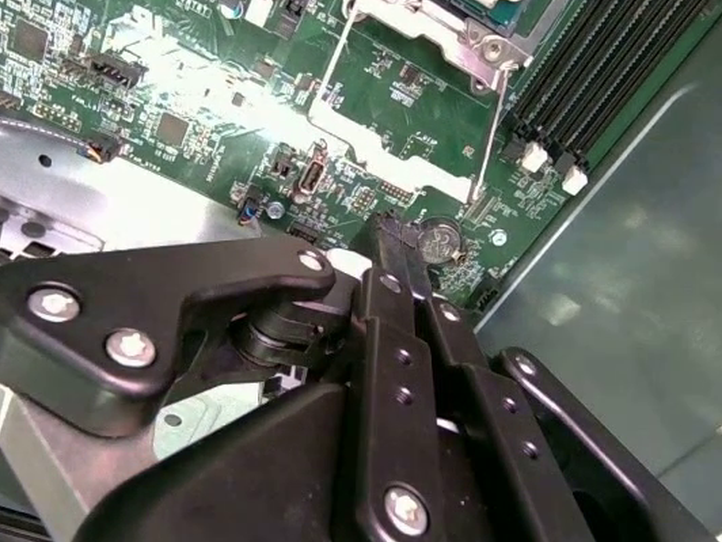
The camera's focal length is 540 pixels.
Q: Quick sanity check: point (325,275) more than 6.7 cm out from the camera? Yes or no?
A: yes
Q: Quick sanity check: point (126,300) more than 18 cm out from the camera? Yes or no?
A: no
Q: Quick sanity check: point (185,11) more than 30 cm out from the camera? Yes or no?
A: no
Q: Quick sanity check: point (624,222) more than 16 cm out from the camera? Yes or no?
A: yes
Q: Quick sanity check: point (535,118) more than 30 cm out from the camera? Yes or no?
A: no
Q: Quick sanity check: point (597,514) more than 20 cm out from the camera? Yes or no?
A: no
